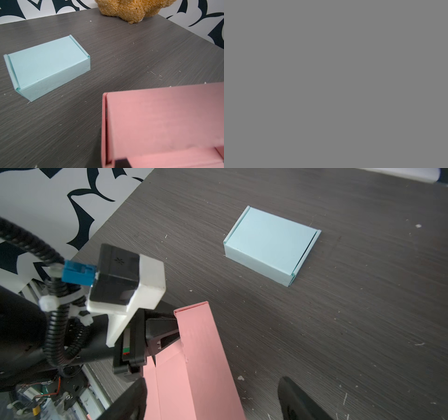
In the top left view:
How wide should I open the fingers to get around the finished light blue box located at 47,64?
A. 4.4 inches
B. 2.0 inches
A. 4.4 inches

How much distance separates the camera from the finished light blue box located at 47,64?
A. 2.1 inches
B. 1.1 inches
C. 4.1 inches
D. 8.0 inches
D. 8.0 inches

